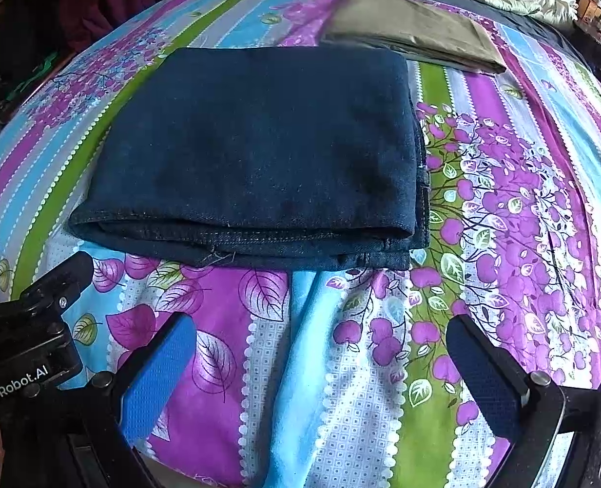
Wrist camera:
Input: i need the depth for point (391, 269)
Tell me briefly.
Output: From the lens, point (391, 269) is about 22.3 centimetres away.
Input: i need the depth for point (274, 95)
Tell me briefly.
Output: From the lens, point (274, 95) is about 25.9 centimetres away.
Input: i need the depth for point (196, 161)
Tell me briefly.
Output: From the lens, point (196, 161) is about 23.8 centimetres away.
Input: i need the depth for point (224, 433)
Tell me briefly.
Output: From the lens, point (224, 433) is about 16.8 centimetres away.
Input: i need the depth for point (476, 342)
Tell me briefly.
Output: From the lens, point (476, 342) is about 8.2 centimetres away.
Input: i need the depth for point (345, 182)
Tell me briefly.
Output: From the lens, point (345, 182) is about 21.2 centimetres away.
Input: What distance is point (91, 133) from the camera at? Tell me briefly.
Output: From the lens, point (91, 133) is about 30.5 centimetres away.
